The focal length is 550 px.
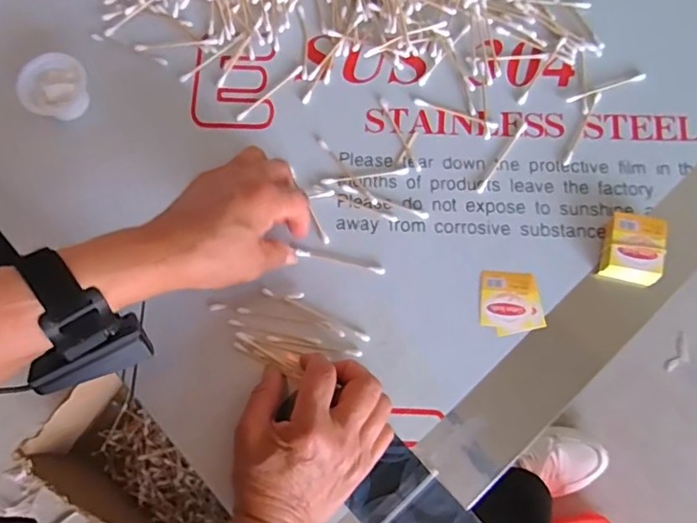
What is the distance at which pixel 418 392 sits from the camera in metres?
0.410

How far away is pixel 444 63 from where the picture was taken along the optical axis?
18.48 inches

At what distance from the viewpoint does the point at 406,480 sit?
396mm

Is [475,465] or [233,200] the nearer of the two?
[233,200]

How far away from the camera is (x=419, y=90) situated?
1.533 ft

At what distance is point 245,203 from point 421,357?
0.178 metres

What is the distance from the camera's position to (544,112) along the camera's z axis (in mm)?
462

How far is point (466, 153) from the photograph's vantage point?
45.4cm

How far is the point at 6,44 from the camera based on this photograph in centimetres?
48.5

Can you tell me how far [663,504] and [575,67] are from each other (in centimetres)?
69.8

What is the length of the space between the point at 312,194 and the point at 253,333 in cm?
12.0

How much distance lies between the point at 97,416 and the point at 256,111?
57.5 cm

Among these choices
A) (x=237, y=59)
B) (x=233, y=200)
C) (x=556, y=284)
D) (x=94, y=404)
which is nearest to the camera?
(x=233, y=200)

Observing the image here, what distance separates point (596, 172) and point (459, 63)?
14.7 centimetres

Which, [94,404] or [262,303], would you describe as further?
[94,404]

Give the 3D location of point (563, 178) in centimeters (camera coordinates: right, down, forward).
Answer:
(17.7, -6.9, 44.9)

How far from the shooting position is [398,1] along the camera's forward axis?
46.7 cm

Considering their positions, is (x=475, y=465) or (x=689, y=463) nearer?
(x=475, y=465)

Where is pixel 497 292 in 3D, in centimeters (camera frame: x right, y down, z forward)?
(11.6, 2.4, 42.6)

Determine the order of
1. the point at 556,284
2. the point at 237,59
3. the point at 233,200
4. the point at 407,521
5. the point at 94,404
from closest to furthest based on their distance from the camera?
the point at 233,200, the point at 407,521, the point at 556,284, the point at 237,59, the point at 94,404

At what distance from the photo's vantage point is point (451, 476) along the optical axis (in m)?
0.395

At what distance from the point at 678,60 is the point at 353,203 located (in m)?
0.319

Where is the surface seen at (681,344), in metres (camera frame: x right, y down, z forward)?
(0.528, 0.132, 0.865)
